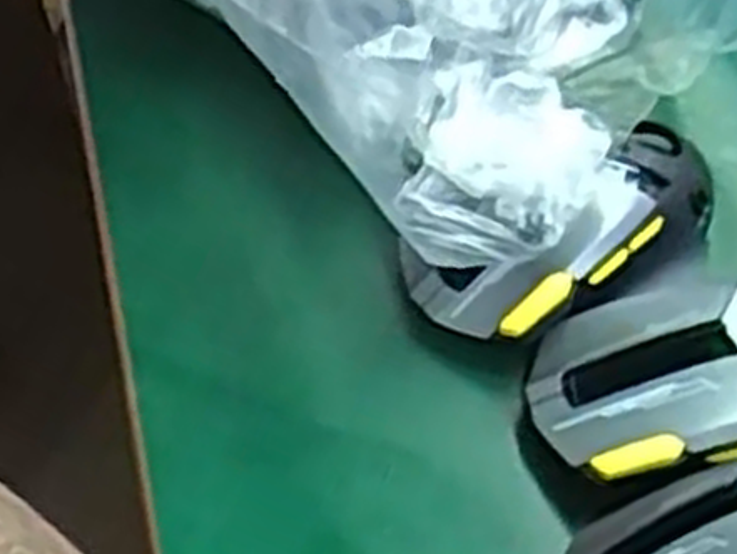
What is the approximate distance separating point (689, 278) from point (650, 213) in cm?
2.6

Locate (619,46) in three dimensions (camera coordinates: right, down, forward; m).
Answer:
(0.093, -0.085, 0.477)

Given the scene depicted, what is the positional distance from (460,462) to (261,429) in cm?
6.5

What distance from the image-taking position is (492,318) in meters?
0.42

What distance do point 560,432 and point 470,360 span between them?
5.0cm

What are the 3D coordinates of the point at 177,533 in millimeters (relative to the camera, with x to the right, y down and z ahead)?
(-58, 77, 410)

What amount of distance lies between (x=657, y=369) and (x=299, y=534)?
0.12 metres

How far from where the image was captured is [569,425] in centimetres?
40.3

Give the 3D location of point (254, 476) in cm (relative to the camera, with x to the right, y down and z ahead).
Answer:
(-3.5, 6.1, 41.8)

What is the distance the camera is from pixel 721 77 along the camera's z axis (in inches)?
19.30

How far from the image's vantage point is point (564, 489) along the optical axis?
1.382ft

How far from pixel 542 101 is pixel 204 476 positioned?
0.16m

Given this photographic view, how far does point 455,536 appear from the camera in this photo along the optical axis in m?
0.41

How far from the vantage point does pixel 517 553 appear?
407 millimetres

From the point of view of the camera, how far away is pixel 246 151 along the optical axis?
0.48 metres

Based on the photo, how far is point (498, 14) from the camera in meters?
0.46

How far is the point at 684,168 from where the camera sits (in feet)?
1.48
